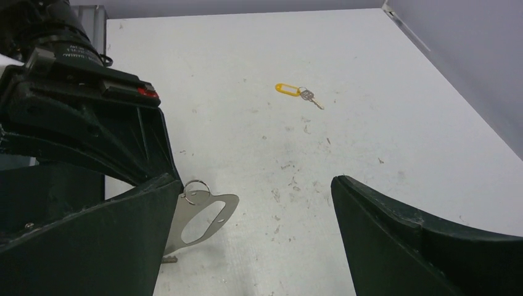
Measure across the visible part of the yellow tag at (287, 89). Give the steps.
Physical size ≈ 4.7 cm
Edge pixels: (276, 86), (299, 93)
Size in pixels = √((299 - 276)² + (93 - 86)²) = 24 px
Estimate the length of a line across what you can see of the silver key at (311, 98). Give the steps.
Physical size ≈ 4.8 cm
Edge pixels: (301, 91), (322, 105)
Size in pixels = √((322 - 301)² + (105 - 91)²) = 25 px
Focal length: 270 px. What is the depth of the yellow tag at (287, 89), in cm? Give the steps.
Distance = focal length × physical size / size in pixels = 270 × 4.7 / 24 = 52.9 cm
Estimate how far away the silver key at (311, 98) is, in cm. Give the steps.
Distance = focal length × physical size / size in pixels = 270 × 4.8 / 25 = 51.8 cm
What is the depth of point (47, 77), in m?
0.169
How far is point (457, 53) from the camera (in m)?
0.612
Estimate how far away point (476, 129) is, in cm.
51.8
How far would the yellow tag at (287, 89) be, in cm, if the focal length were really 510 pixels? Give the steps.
Distance = focal length × physical size / size in pixels = 510 × 4.7 / 24 = 99.9 cm
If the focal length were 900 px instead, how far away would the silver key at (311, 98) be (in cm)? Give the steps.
Distance = focal length × physical size / size in pixels = 900 × 4.8 / 25 = 172.8 cm
